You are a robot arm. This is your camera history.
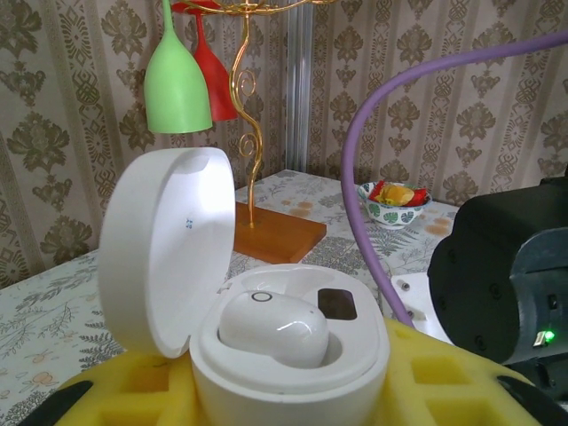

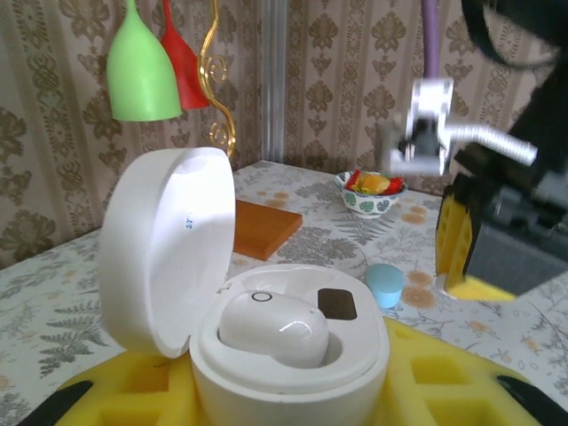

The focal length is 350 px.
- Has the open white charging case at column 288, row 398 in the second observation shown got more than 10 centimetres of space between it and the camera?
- Nope.
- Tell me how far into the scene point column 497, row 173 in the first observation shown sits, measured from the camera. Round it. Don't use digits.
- Sixty-seven centimetres.
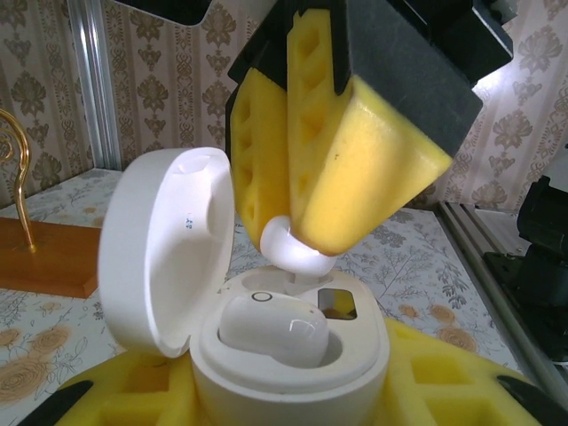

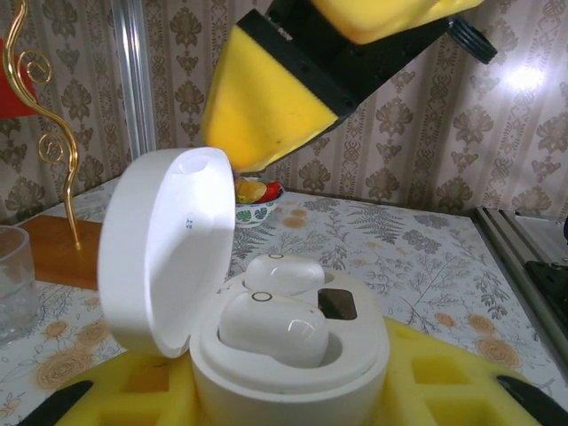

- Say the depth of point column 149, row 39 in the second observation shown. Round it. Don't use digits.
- Forty centimetres.
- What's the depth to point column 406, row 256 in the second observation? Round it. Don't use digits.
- Forty-eight centimetres.
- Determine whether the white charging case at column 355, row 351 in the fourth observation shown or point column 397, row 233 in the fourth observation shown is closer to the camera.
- The white charging case at column 355, row 351 in the fourth observation shown.
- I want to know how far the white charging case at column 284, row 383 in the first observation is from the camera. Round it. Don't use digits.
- Five centimetres.
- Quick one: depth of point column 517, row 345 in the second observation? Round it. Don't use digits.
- Thirty-three centimetres.
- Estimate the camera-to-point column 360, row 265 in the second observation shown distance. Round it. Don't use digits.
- Forty-five centimetres.
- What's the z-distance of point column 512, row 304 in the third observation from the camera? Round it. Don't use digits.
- Forty-one centimetres.
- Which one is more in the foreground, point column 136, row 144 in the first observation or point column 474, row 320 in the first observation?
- Point column 474, row 320 in the first observation.
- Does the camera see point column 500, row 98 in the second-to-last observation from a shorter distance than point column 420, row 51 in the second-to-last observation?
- Nope.
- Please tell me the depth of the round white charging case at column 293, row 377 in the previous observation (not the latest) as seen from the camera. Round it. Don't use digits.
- Five centimetres.
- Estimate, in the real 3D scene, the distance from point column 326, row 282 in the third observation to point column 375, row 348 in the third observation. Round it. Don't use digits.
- Three centimetres.
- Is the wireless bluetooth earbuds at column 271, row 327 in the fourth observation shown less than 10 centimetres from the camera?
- Yep.
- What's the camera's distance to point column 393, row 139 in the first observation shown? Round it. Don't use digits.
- Seventy-seven centimetres.
